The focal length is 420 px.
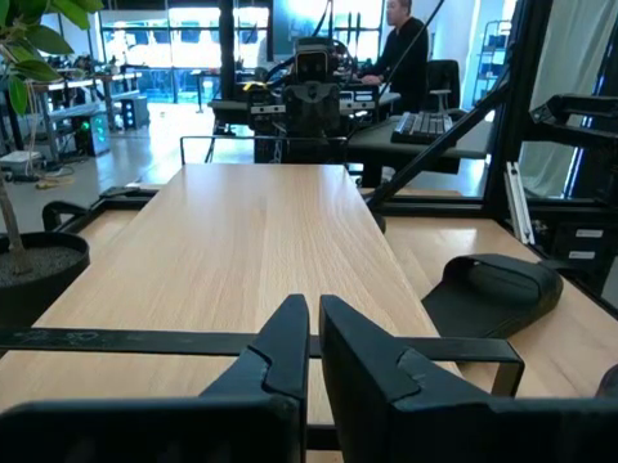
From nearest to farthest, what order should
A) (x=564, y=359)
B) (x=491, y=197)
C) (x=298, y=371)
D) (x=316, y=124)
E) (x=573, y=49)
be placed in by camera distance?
(x=298, y=371)
(x=564, y=359)
(x=316, y=124)
(x=491, y=197)
(x=573, y=49)

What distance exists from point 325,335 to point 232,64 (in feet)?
4.296

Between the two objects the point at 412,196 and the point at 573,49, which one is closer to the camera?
the point at 412,196

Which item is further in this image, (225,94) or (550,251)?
(225,94)

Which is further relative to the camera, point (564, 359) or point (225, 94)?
point (225, 94)

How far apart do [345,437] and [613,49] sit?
4104 millimetres

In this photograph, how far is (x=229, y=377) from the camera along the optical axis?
0.207 ft

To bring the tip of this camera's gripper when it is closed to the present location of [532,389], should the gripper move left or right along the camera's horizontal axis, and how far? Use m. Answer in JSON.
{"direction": "right", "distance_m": 0.198}

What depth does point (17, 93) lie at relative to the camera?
318 millimetres

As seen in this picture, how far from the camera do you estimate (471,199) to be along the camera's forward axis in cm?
84.5

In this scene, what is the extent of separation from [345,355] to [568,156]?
159.12 inches

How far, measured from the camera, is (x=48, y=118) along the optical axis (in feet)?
13.354

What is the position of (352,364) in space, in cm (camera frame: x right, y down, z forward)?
(0.8, 2.4, 7.7)

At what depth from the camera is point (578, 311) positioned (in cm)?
51.5

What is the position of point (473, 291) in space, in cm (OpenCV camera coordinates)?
(18.6, 6.9, 49.2)

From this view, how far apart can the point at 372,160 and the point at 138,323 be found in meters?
0.938

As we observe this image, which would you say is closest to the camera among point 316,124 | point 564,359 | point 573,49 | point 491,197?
point 564,359

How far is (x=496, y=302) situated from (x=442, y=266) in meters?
0.142

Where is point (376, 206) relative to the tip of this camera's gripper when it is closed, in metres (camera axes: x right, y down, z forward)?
(0.123, -0.067, 0.683)

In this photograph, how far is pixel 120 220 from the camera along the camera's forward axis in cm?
72.7

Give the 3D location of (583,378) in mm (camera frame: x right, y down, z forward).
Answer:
(254, 137, 405)

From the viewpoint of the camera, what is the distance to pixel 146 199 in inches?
30.84

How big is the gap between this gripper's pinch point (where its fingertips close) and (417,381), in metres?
0.048

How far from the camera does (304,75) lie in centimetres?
60.0

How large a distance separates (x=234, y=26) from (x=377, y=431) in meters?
1.363

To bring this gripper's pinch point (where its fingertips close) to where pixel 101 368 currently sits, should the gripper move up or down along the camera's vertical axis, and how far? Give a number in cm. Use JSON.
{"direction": "down", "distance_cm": 4.0}

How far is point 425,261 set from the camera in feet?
2.034
